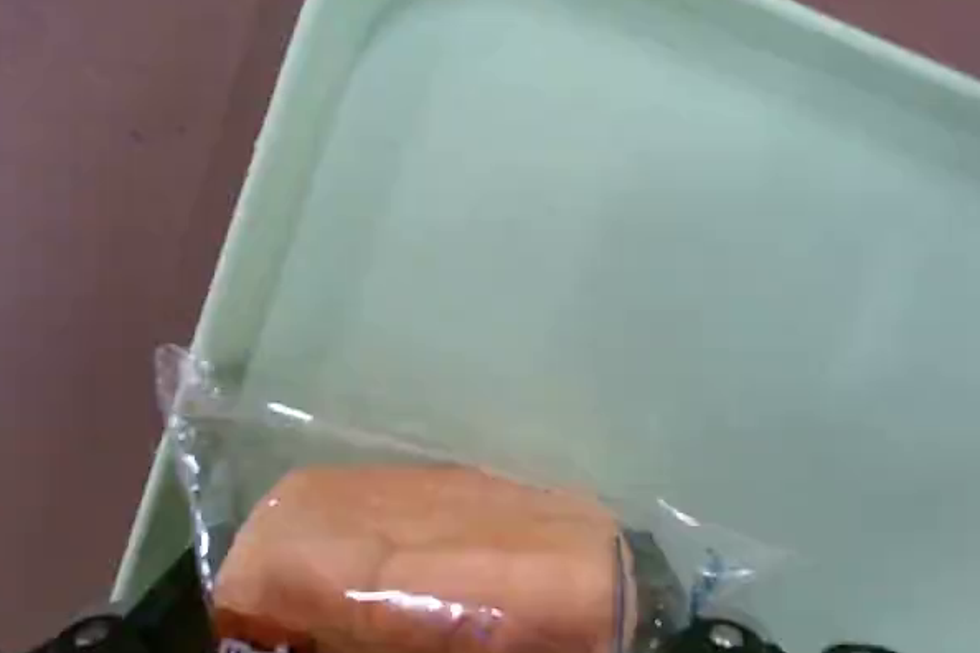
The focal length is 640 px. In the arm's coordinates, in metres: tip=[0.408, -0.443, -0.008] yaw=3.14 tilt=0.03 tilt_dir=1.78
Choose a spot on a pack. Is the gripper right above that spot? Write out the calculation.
Pack: at (416, 586)
Spot straight below the gripper: (434, 538)
Offset right in the image ≈ 0.000 m
Offset up in the image ≈ 0.017 m (measured parallel to the ground, though from here the point appears below the landing spot)
Image right, in the arm's axes = (cos(yaw), sin(yaw)) = (cos(3.14), sin(3.14)) = (-1.000, 0.002)
Image up, in the arm's axes = (-sin(yaw), cos(yaw)) = (-0.002, -1.000)
Move = offset right × image right + offset up × image up = 0.000 × (-1.000, 0.002) + 0.017 × (-0.002, -1.000) = (0.000, -0.017) m
Target = tip + move = (0.408, -0.443) + (0.000, -0.017) = (0.408, -0.460) m
Distance to move = √(0.000² + (-0.017)²) = 0.017 m
Lined up (within 0.02 m)? 0.017 < 0.02, so yes
